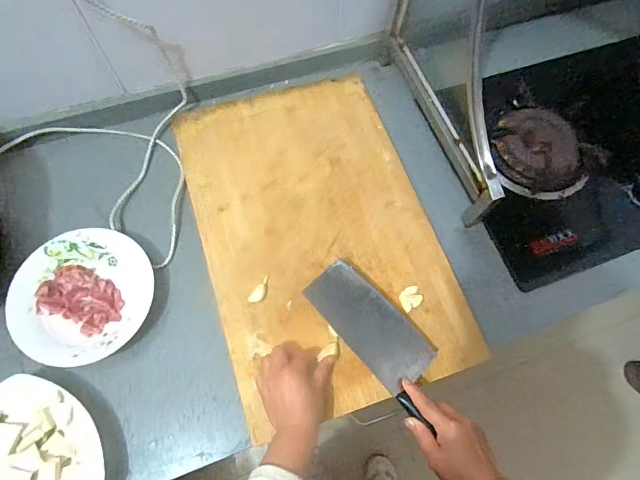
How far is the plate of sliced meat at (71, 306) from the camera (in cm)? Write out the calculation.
Opposite edges: (6, 297), (153, 297)
Physical size ≈ 21.8 cm
Size in pixels = 153 - 6 = 147 px
Focal length ≈ 400 px
Depth = focal length × physical size / size in pixels = 400 × 21.8 / 147 = 59.3 cm
